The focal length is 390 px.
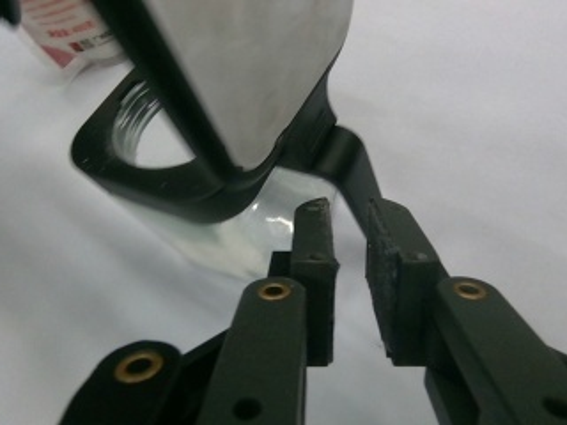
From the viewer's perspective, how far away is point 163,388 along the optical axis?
0.053m

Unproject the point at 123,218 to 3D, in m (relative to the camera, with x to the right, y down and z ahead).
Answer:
(-0.093, 0.004, 0.236)

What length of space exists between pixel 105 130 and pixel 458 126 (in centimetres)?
16.3

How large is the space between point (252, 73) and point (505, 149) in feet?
0.497

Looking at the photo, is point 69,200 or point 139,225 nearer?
point 139,225

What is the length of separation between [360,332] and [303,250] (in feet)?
0.311

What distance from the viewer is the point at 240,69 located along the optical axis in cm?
7.5

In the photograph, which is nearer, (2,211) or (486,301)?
(486,301)

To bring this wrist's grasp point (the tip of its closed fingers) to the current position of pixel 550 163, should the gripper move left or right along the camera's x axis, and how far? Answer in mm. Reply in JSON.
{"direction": "right", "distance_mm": 104}

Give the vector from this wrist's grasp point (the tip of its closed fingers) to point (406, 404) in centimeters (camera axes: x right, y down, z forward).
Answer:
(2.7, 6.5, 2.7)

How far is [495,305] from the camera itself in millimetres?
63

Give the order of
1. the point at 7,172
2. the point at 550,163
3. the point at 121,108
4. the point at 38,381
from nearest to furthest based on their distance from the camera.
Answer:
the point at 121,108 → the point at 550,163 → the point at 38,381 → the point at 7,172

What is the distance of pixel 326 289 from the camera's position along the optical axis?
74 millimetres

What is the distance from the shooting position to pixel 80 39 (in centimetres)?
30.4

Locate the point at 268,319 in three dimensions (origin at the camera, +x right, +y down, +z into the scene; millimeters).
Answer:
(-2, 17, 63)

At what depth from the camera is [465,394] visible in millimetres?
61

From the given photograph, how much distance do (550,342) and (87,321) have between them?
21.1cm

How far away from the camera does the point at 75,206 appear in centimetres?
25.5

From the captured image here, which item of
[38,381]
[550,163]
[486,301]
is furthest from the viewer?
[38,381]

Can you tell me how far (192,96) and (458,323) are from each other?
5.8cm

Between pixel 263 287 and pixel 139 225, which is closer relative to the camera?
pixel 263 287

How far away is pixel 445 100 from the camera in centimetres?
20.5

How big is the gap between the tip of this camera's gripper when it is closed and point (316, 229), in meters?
0.027

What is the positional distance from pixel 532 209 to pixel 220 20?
15.5cm

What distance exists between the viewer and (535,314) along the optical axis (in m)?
0.139

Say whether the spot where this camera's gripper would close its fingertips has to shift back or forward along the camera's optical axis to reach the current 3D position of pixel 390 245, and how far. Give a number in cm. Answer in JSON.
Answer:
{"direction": "back", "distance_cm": 3.2}

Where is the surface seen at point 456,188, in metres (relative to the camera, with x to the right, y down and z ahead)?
(0.082, -0.011, 0.177)
